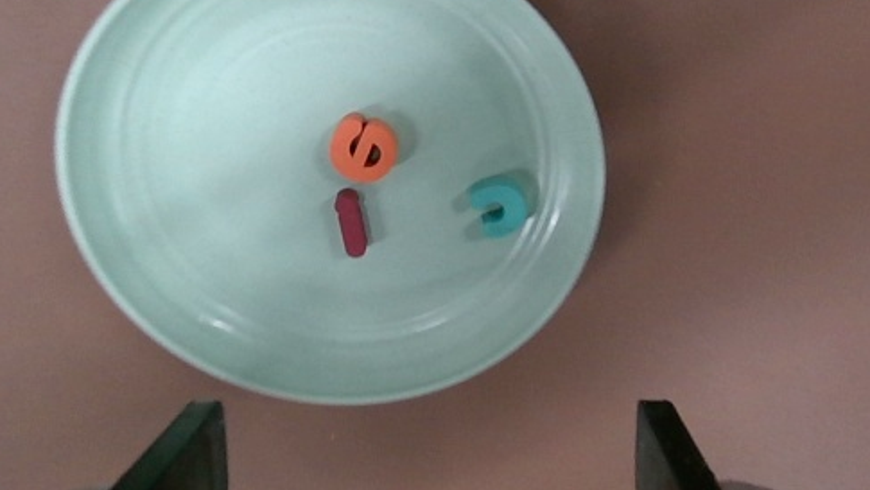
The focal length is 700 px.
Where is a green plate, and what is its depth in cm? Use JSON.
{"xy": [203, 182], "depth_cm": 27.0}
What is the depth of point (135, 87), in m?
0.25
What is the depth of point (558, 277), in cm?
28.0
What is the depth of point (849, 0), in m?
0.27
